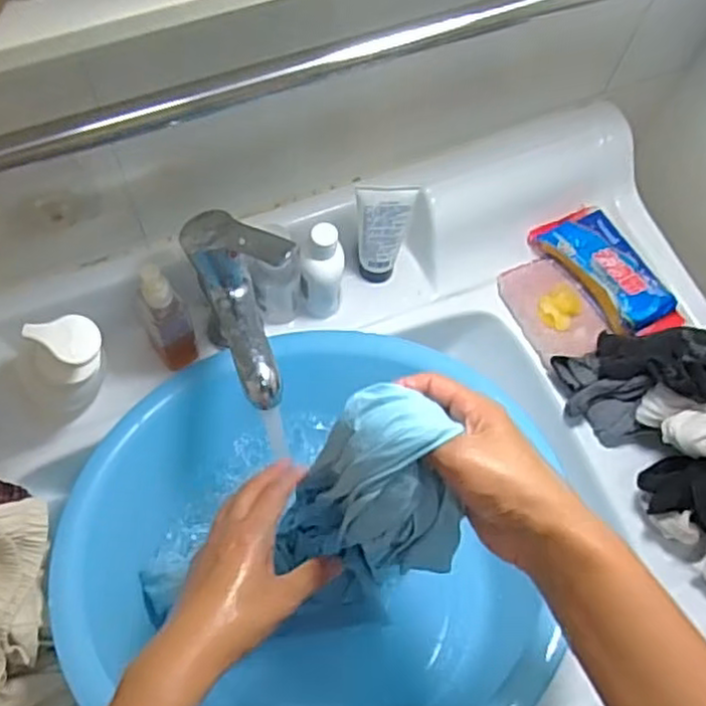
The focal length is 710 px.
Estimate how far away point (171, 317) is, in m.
0.573
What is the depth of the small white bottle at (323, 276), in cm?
63.1
